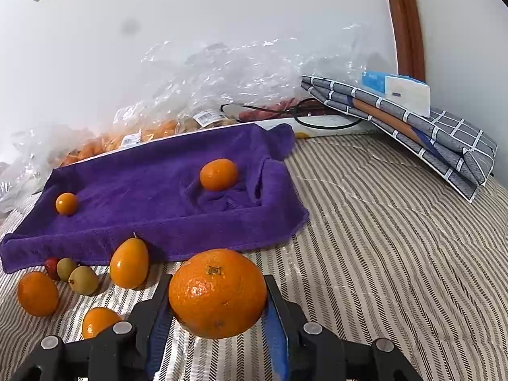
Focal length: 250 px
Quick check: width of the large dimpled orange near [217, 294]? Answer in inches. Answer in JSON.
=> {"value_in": 1.5}
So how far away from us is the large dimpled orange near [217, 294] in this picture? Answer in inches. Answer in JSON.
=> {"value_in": 3.5}
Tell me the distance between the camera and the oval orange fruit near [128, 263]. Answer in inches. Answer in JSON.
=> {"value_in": 7.1}
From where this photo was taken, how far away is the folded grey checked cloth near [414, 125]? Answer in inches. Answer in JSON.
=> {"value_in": 8.1}
